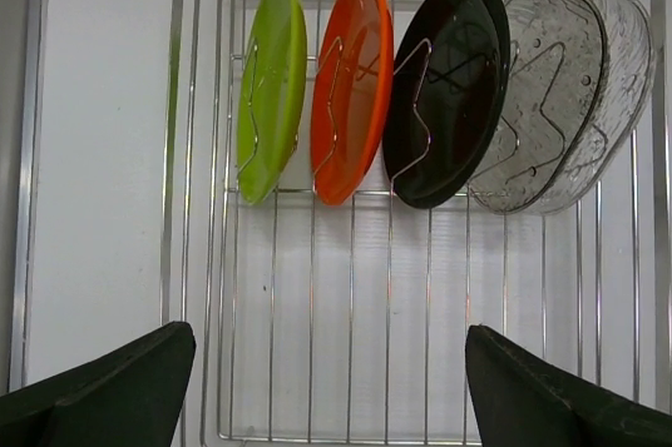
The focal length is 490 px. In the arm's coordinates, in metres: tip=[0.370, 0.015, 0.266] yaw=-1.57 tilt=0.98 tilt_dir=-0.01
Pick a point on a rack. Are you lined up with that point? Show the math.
Rack: at (330, 313)
Going straight down, the gripper lands at: (335, 328)
Gap right in the image ~ -0.004 m
Gap up in the image ~ 0.012 m
Image right, in the arm's axes = (cos(yaw), sin(yaw)) = (cos(-1.57), sin(-1.57)) = (0.001, -1.000)
Image up, in the arm's axes = (-sin(yaw), cos(yaw)) = (1.000, 0.001)
Move = gap right * image right + gap up * image up = -0.004 * (0.001, -1.000) + 0.012 * (1.000, 0.001) = (0.012, 0.004) m
Goal = tip + move = (0.370, 0.015) + (0.012, 0.004) = (0.382, 0.019) m
Distance to move = sqrt(0.012**2 + 0.004**2) = 0.013 m
Lined up (within 0.02 m)? 0.013 < 0.02, so yes
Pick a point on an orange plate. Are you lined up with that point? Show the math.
Orange plate: at (355, 68)
Going straight down, the gripper lands at: (335, 328)
Gap right in the image ~ 0.013 m
Gap up in the image ~ 0.164 m
Image right, in the arm's axes = (cos(yaw), sin(yaw)) = (cos(-1.57), sin(-1.57)) = (0.001, -1.000)
Image up, in the arm's axes = (-sin(yaw), cos(yaw)) = (1.000, 0.001)
Move = gap right * image right + gap up * image up = 0.013 * (0.001, -1.000) + 0.164 * (1.000, 0.001) = (0.164, -0.013) m
Goal = tip + move = (0.370, 0.015) + (0.164, -0.013) = (0.534, 0.002) m
Distance to move = sqrt(0.164**2 + (-0.013)**2) = 0.165 m
Lined up (within 0.02 m)? 0.165 >= 0.02, so no
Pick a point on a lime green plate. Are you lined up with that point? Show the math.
Lime green plate: at (273, 75)
Going straight down, the gripper lands at: (335, 328)
Gap right in the image ~ -0.037 m
Gap up in the image ~ 0.154 m
Image right, in the arm's axes = (cos(yaw), sin(yaw)) = (cos(-1.57), sin(-1.57)) = (0.001, -1.000)
Image up, in the arm's axes = (-sin(yaw), cos(yaw)) = (1.000, 0.001)
Move = gap right * image right + gap up * image up = -0.037 * (0.001, -1.000) + 0.154 * (1.000, 0.001) = (0.154, 0.037) m
Goal = tip + move = (0.370, 0.015) + (0.154, 0.037) = (0.524, 0.052) m
Distance to move = sqrt(0.154**2 + 0.037**2) = 0.158 m
Lined up (within 0.02 m)? 0.158 >= 0.02, so no
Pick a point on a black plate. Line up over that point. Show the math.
Black plate: at (460, 18)
Going straight down, the gripper lands at: (335, 328)
Gap right in the image ~ 0.078 m
Gap up in the image ~ 0.192 m
Image right, in the arm's axes = (cos(yaw), sin(yaw)) = (cos(-1.57), sin(-1.57)) = (0.001, -1.000)
Image up, in the arm's axes = (-sin(yaw), cos(yaw)) = (1.000, 0.001)
Move = gap right * image right + gap up * image up = 0.078 * (0.001, -1.000) + 0.192 * (1.000, 0.001) = (0.192, -0.078) m
Goal = tip + move = (0.370, 0.015) + (0.192, -0.078) = (0.562, -0.063) m
Distance to move = sqrt(0.192**2 + (-0.078)**2) = 0.207 m
Already lined up (within 0.02 m)? 0.207 >= 0.02, so no
